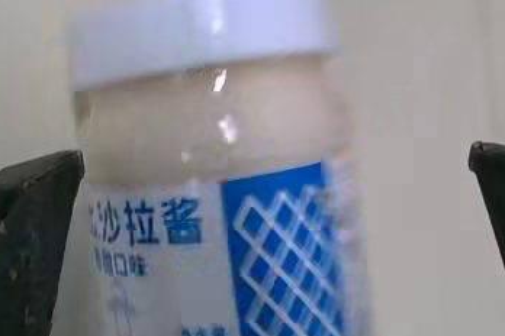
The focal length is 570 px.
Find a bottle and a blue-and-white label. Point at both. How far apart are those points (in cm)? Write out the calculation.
Bottle: pixel (230, 258), depth ≈ 9.5 cm
Blue-and-white label: pixel (230, 335), depth ≈ 9.5 cm
Gap in the image plane ≈ 1.3 cm
Depth gap = 9.5 − 9.5 = 0.0 cm
Straight-line distance = √(gap in the image plane² + depth gap²) = √(1.3² + 0.0²) = 1.3 cm
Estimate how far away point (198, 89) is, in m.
0.098
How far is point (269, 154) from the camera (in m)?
0.098
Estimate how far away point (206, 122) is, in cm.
9.8
